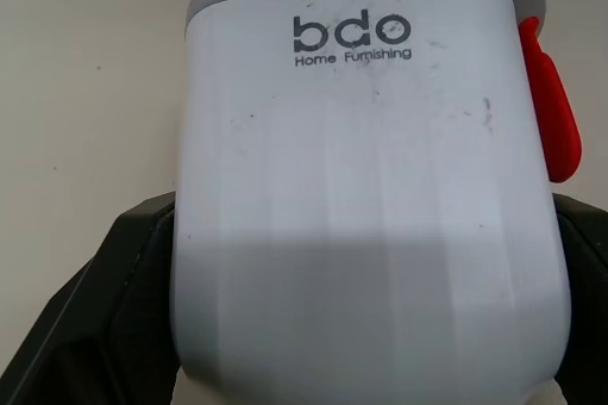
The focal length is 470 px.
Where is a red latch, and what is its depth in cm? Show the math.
Position in the image: (551, 117)
Opposite edges: (535, 17), (569, 178)
Apparent span = √((569 − 535)² + (178 − 17)²) = 165 px
Real span ≈ 3.3 cm
Depth = focal length × real span / apparent span = 470 × 3.3 / 165 = 9.4 cm
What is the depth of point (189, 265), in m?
0.068
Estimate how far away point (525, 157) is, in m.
0.070
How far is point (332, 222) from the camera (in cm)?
6.7
